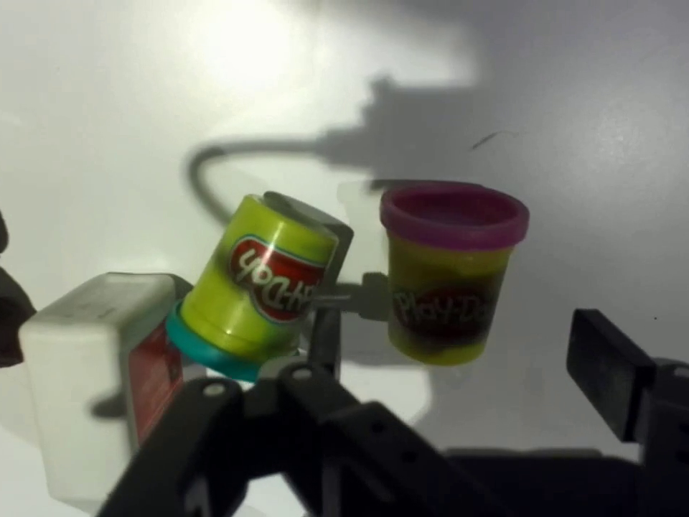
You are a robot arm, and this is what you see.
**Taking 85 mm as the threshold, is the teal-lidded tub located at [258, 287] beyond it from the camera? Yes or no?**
yes

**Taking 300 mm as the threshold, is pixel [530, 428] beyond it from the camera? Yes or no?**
no

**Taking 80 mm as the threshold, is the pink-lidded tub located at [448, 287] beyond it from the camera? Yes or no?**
yes

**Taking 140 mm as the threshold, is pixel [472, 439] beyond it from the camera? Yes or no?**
yes

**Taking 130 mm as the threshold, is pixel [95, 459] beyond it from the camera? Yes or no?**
yes

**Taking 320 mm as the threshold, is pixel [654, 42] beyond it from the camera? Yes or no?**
no

